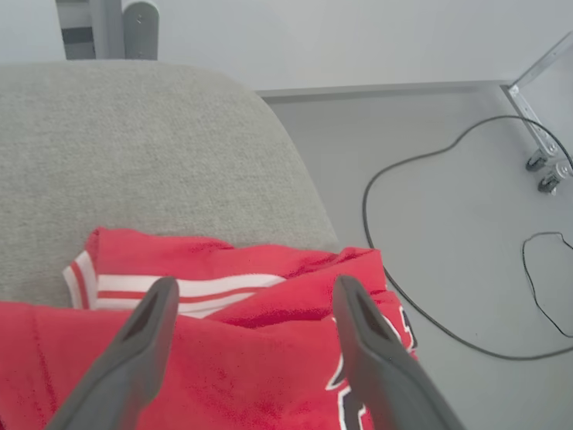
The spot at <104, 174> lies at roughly 26 cm from the camera.
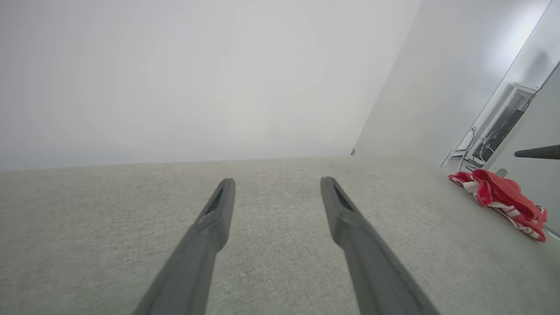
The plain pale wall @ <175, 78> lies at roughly 38 cm from the camera.
